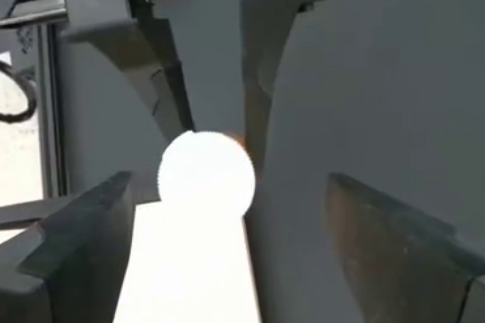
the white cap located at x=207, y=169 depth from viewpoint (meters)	0.111
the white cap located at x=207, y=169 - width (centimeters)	2.5
